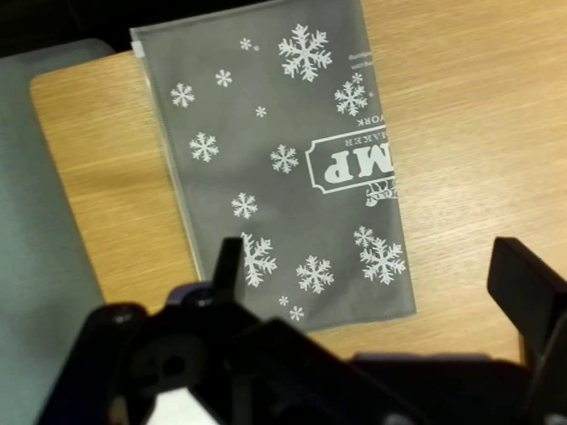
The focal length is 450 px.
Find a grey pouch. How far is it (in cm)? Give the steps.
Pixel: (261, 77)
Edges: (243, 7), (312, 329)
Apparent size = √((312 - 243)² + (329 - 7)²) = 329 px
True size ≈ 26.7 cm
Depth = focal length × true size / apparent size = 450 × 26.7 / 329 = 36.5 cm
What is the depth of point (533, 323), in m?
0.133
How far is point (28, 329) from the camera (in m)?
0.670
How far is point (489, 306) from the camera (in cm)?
41.5
